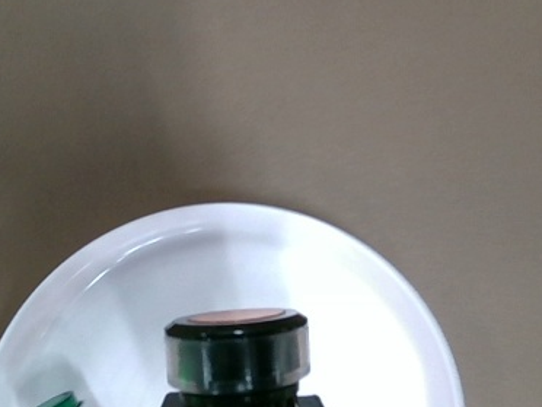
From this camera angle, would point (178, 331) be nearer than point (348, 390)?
Yes

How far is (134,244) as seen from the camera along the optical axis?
203mm

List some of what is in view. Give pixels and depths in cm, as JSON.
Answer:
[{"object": "plate", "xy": [375, 302], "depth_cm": 21.7}, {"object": "orange switch", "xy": [236, 361], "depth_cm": 12.2}]

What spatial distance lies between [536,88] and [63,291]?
20.5cm

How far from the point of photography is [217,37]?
0.22 metres

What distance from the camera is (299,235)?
21.1cm

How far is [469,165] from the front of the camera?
9.19 inches

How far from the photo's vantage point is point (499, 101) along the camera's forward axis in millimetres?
234

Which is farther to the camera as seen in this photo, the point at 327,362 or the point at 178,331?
the point at 327,362

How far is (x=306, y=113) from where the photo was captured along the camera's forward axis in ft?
0.74

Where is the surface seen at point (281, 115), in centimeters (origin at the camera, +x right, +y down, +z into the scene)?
(0.4, -3.5, 22.6)

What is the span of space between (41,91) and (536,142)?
0.662 feet

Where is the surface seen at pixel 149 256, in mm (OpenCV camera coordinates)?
(-44, 19, 206)

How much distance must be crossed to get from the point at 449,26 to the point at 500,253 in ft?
0.32

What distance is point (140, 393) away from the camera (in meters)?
0.21

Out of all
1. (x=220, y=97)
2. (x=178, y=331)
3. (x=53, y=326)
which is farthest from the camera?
(x=220, y=97)

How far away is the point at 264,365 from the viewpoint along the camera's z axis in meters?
0.12

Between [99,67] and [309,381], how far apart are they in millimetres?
146
